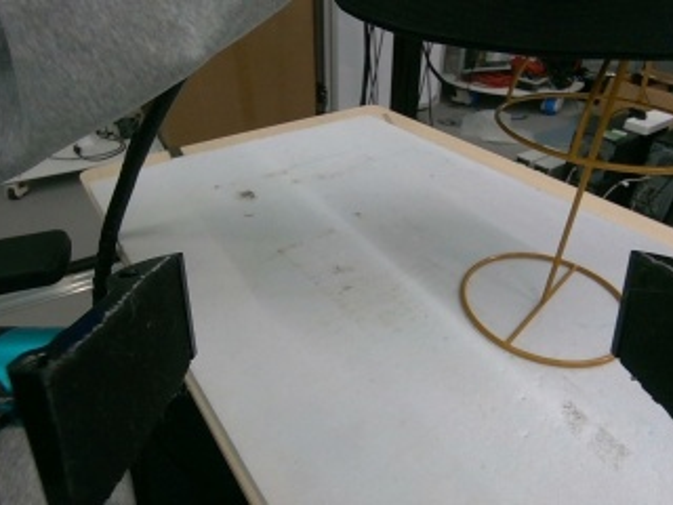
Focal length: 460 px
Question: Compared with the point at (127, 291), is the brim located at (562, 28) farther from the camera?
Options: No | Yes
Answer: Yes

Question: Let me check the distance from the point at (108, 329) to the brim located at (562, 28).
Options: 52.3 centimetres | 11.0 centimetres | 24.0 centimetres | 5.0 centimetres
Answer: 24.0 centimetres

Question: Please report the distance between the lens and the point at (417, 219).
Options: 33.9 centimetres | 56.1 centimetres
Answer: 56.1 centimetres

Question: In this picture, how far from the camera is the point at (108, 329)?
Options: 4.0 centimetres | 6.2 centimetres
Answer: 6.2 centimetres

